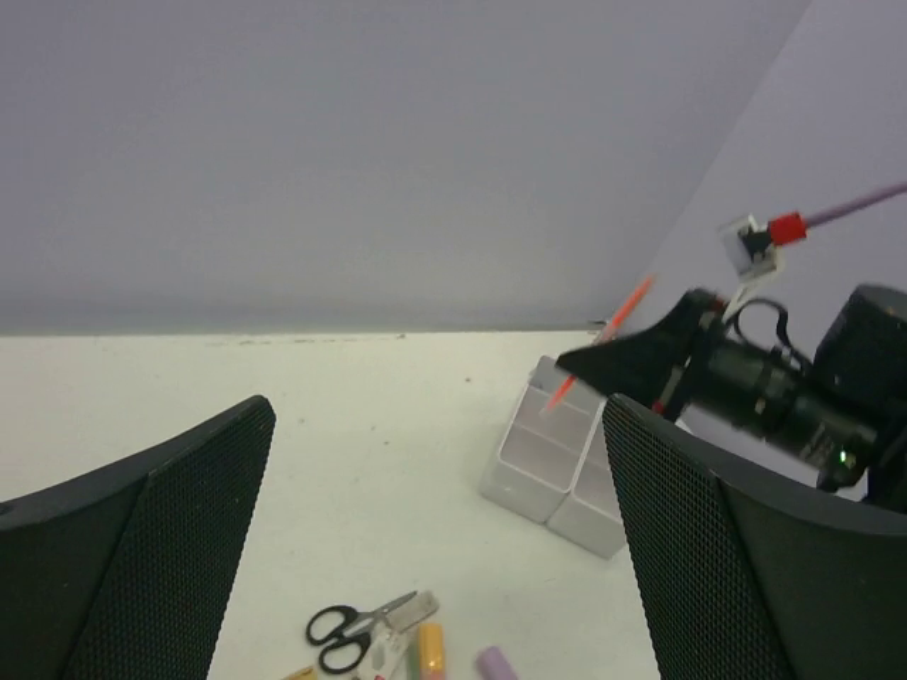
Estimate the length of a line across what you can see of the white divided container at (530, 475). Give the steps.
Real size ~ 9.5 cm
Edges: (511, 424), (582, 459)
Size in pixels = sqrt((582 - 511)**2 + (459 - 424)**2) = 79 px
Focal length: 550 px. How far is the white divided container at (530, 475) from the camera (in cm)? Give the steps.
Distance = focal length * real size / size in pixels = 550 * 9.5 / 79 = 66.1 cm
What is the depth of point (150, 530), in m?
0.093
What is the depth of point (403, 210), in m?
0.762
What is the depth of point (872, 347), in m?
0.308
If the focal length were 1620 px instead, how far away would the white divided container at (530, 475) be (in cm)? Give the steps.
Distance = focal length * real size / size in pixels = 1620 * 9.5 / 79 = 194.8 cm
